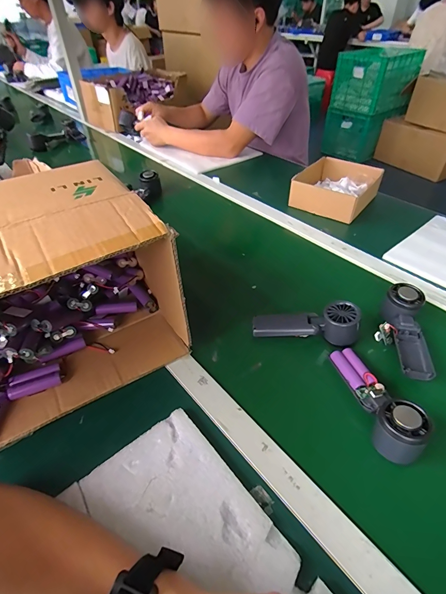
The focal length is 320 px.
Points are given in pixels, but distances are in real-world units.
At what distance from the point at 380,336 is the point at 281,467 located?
25.9cm

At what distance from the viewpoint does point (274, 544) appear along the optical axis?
31.8 centimetres

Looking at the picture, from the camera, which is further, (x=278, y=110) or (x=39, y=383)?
(x=278, y=110)

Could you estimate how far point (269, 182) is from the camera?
3.655ft

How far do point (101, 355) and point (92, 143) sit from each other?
1274 mm

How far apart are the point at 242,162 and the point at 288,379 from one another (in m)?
0.807

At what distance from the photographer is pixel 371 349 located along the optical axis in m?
0.526

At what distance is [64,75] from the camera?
1.496m

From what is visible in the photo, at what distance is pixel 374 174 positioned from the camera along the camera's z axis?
865 millimetres

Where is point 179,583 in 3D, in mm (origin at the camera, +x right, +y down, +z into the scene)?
(-35, 234, 262)

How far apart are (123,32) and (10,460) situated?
83.77 inches

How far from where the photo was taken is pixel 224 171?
1036mm

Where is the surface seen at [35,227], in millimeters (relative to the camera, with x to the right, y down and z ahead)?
(-209, -78, 360)

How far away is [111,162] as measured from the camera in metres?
1.423

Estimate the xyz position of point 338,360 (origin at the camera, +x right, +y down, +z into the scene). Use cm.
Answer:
(16.9, 9.3, 47.0)

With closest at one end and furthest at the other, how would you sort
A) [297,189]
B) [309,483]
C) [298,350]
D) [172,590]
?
[172,590] → [309,483] → [298,350] → [297,189]

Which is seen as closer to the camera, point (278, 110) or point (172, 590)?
point (172, 590)

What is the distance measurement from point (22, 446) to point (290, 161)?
1.143 m

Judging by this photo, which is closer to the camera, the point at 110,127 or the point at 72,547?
the point at 72,547

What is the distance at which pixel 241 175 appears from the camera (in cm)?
106.7

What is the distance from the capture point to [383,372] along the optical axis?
1.657 feet

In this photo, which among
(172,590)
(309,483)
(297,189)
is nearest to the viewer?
(172,590)

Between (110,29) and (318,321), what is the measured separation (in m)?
1.996
